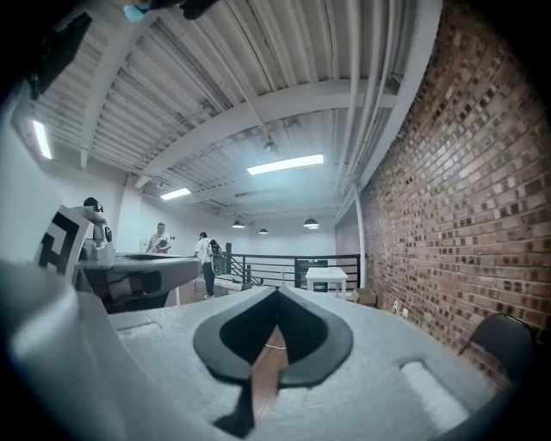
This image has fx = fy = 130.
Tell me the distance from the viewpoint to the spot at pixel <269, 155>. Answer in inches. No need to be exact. 100 in
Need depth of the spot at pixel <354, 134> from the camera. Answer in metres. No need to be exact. 1.82 m
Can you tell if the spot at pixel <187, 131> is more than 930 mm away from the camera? Yes
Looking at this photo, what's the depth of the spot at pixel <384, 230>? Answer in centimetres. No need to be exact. 171 cm
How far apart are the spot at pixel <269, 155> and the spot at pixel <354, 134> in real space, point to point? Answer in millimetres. 1658 mm
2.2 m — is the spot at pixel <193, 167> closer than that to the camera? No
